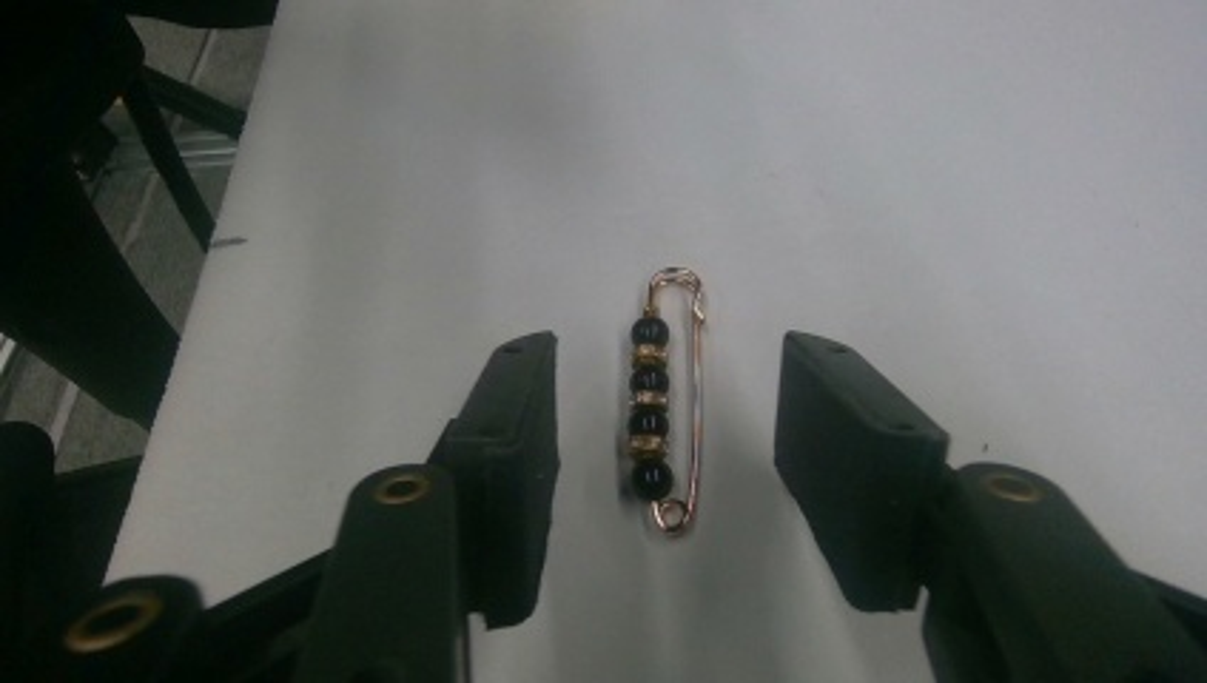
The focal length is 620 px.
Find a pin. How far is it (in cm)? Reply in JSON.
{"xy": [673, 510], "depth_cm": 11.1}
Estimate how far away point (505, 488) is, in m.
0.061
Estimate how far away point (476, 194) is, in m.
0.152
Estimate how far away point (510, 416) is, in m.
0.067
